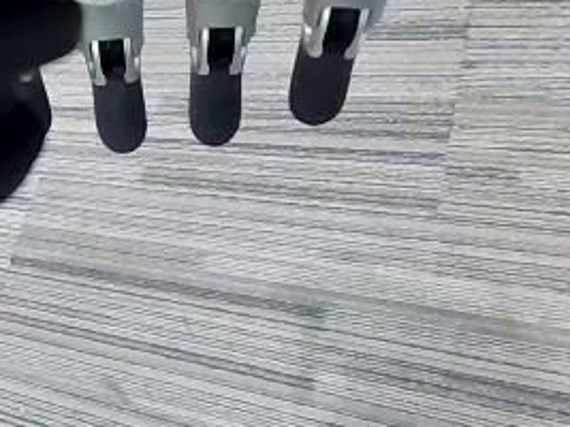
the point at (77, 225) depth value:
66.6 cm
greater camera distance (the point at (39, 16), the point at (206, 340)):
the point at (206, 340)
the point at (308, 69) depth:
17.9 cm
